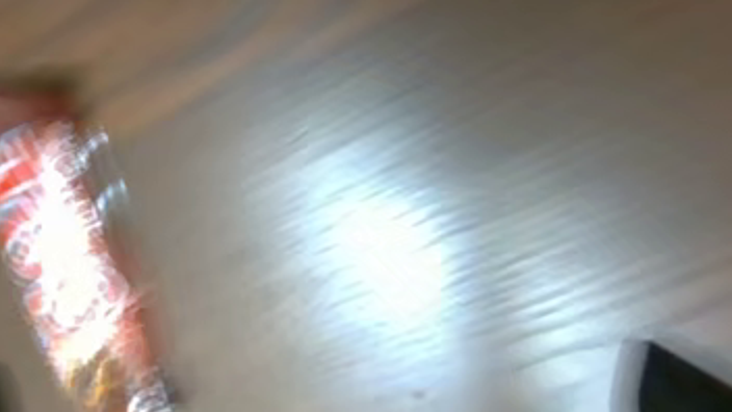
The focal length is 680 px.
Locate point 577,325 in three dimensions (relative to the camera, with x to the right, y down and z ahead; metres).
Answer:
(0.086, 0.049, 0.291)

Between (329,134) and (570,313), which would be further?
(570,313)

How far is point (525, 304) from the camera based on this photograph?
0.287 metres

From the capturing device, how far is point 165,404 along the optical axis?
0.331 metres

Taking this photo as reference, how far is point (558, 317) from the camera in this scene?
28.9 cm

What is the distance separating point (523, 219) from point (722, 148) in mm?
72

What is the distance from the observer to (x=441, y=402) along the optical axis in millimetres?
317

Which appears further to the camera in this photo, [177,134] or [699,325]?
[699,325]

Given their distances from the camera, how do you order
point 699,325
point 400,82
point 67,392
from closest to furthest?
point 400,82 → point 699,325 → point 67,392

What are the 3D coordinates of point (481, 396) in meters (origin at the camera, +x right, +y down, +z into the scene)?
(0.050, 0.084, 0.314)

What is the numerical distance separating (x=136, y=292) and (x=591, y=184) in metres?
0.194

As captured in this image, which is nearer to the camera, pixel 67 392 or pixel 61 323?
pixel 61 323

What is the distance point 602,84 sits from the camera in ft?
0.782

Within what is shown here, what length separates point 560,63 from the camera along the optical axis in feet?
0.773

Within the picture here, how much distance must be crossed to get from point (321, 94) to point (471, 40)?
5.6 cm

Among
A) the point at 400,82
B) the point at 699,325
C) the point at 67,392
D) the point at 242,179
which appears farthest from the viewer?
the point at 67,392

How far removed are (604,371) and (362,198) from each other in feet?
0.427

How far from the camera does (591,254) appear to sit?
0.896 ft

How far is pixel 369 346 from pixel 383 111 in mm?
112

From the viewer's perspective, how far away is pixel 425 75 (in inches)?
9.47

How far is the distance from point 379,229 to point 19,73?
15.5 centimetres

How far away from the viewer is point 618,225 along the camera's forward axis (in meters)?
0.266

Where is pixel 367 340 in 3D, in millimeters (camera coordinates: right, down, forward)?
(0, 58, 302)
